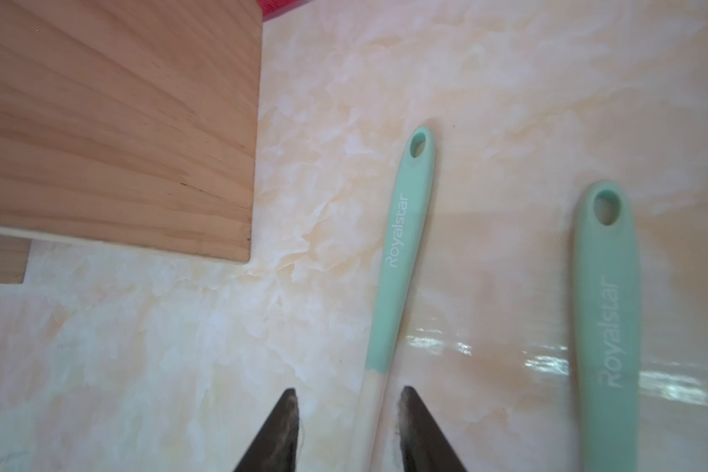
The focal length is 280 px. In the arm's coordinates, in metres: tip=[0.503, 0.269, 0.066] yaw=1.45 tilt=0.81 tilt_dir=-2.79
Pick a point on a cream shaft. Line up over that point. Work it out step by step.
Cream shaft: at (365, 430)
Where the gripper would land: (388, 378)
Gap right in the image ≈ -0.013 m
Gap up in the image ≈ -0.024 m
Image right, in the arm's axes = (cos(yaw), sin(yaw)) = (cos(1.45), sin(1.45)) = (0.121, 0.993)
Image up, in the arm's axes = (-sin(yaw), cos(yaw)) = (-0.993, 0.121)
Move = gap right × image right + gap up × image up = -0.013 × (0.121, 0.993) + (-0.024) × (-0.993, 0.121) = (0.022, -0.016) m
Goal = tip + move = (0.503, 0.269) + (0.022, -0.016) = (0.525, 0.253) m
Length of the move = √(0.022² + (-0.016)²) = 0.027 m
Lined up already (within 0.02 m)? 0.027 ≥ 0.02, so no
